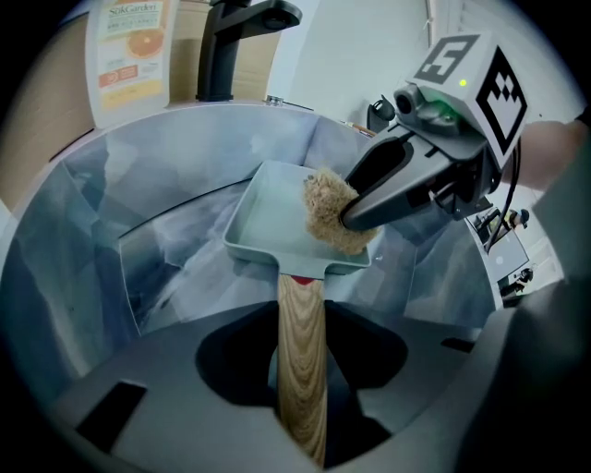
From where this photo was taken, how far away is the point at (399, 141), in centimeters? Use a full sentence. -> The point at (399, 141) sits 10.0 cm from the camera.
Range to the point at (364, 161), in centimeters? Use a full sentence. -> From the lens, the point at (364, 161) is about 13.1 cm away.
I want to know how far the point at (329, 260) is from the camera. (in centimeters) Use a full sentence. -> The z-distance from the camera to the point at (329, 260) is 12.8 cm.
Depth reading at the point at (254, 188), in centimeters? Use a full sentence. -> Measured from the camera, the point at (254, 188) is 20.2 cm away.
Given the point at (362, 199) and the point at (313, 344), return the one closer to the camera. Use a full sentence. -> Between the point at (362, 199) and the point at (313, 344), the one more in the foreground is the point at (313, 344).
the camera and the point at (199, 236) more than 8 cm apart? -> yes
